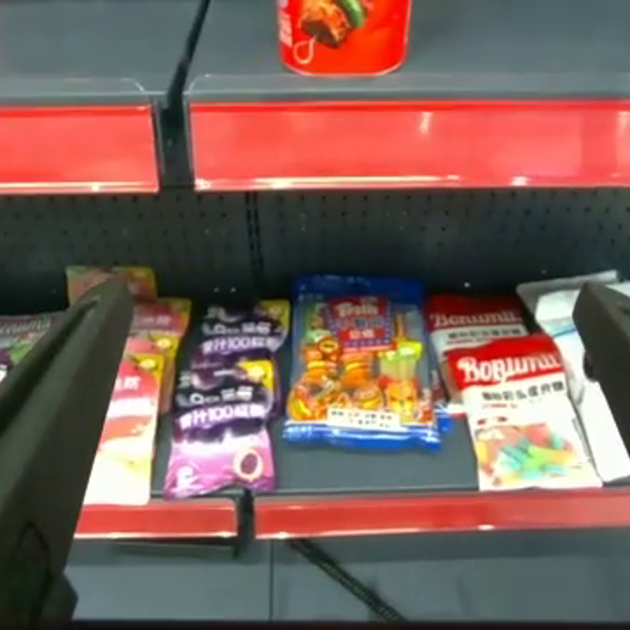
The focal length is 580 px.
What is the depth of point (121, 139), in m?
0.279
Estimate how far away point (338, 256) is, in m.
0.733
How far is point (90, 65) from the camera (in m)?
0.301
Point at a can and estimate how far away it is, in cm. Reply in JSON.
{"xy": [343, 35], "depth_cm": 27.3}
